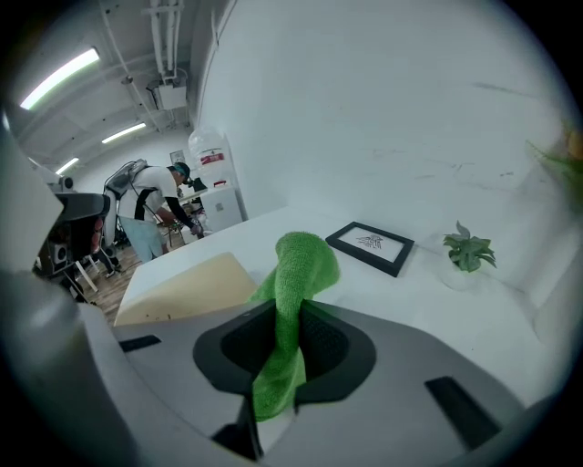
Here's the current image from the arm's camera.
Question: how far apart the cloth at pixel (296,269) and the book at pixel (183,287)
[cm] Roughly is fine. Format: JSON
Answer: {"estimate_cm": 18}

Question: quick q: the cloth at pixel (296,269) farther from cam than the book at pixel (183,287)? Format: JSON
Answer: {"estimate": false}

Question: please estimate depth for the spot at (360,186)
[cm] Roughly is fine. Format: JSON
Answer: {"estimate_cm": 31}

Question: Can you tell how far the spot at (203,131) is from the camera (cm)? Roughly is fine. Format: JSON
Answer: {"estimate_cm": 88}

